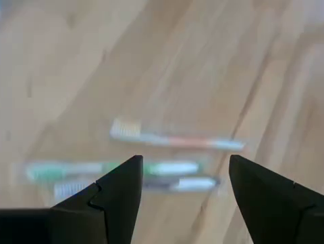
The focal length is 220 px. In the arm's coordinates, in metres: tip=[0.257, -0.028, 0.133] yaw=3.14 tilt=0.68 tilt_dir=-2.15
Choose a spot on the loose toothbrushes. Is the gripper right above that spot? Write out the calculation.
Loose toothbrushes: pixel (173, 141)
Spot straight below the gripper: (123, 166)
Gap right in the image ≈ 0.058 m
Gap up in the image ≈ 0.029 m
Image right, in the arm's axes = (cos(yaw), sin(yaw)) = (cos(3.14), sin(3.14)) = (-1.000, 0.002)
Image up, in the arm's axes = (-sin(yaw), cos(yaw)) = (-0.002, -1.000)
Move = gap right × image right + gap up × image up = 0.058 × (-1.000, 0.002) + 0.029 × (-0.002, -1.000) = (-0.058, -0.029) m
Target = tip + move = (0.257, -0.028) + (-0.058, -0.029) = (0.199, -0.057) m
Distance to move = √((-0.058)² + (-0.029)²) = 0.065 m
Lined up (within 0.02 m)? 0.065 ≥ 0.02, so no
